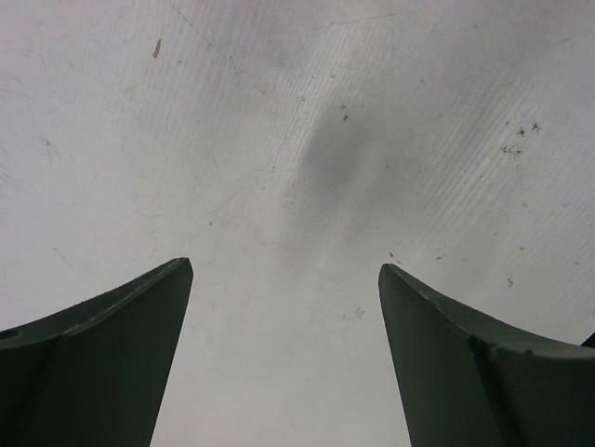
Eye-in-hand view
Find the distance between the spot at pixel (x=16, y=138) and the camera. (Unit: mm)
Answer: 289 millimeters
What's the as-the-crow-flies distance from the spot at pixel (x=16, y=138) to the spot at pixel (x=49, y=153) in mm?
Answer: 31 millimeters
For the spot at pixel (x=259, y=417) and the spot at pixel (x=166, y=247), how much farther from the camera is the first in mm?
Answer: 49 millimeters
Taking 500 millimeters as the threshold, is the spot at pixel (x=49, y=153) beyond it from the camera? Reply YES or NO.
Answer: NO
If I'm looking through this camera, how far away is the spot at pixel (x=424, y=30) in mm?
Answer: 201 millimeters
